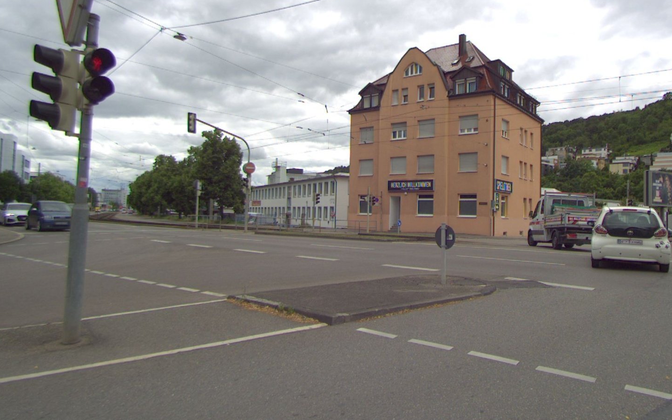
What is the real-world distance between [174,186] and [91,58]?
77.7 meters

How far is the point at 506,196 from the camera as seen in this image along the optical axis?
40716 millimetres

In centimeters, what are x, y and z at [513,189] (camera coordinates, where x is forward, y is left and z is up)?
(4199, -1685, 186)

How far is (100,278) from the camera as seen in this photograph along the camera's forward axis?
29.7 feet

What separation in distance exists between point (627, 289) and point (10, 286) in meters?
10.5

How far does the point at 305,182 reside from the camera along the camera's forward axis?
7000 centimetres

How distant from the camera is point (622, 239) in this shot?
9.69 metres

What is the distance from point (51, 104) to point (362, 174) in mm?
41474

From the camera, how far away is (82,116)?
5.20 m

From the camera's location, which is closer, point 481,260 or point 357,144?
point 481,260

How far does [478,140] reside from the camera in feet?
124

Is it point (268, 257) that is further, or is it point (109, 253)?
point (109, 253)

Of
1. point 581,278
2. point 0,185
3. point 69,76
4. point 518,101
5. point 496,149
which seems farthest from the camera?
point 0,185

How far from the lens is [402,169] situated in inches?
1677

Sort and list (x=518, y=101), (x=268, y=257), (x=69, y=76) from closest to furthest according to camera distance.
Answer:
(x=69, y=76) < (x=268, y=257) < (x=518, y=101)

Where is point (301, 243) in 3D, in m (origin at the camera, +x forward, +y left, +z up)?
(16.30, 1.17, -1.12)

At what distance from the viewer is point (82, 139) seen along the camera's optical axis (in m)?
5.19

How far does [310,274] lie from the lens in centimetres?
921

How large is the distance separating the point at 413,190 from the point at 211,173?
1413 inches

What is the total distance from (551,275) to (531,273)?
0.41 meters

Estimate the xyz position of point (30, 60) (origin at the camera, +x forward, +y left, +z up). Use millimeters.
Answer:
(4994, 3119, 1483)

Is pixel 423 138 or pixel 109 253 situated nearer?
pixel 109 253

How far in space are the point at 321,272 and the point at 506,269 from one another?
3875mm
